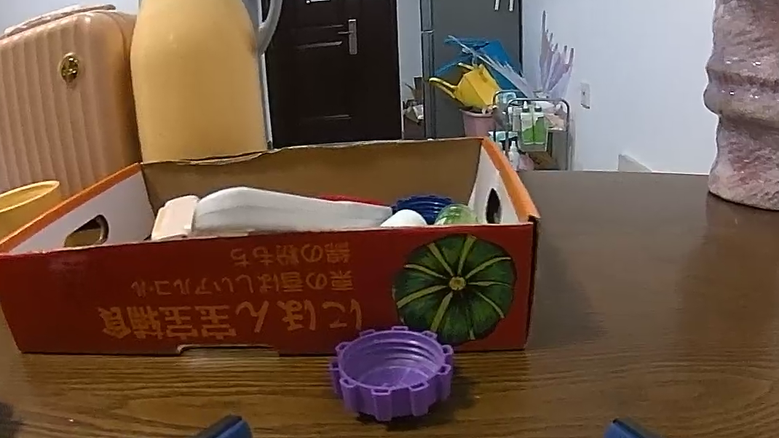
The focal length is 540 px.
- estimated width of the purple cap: 5.2 cm
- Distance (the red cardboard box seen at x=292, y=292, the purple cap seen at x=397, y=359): 6.1 cm
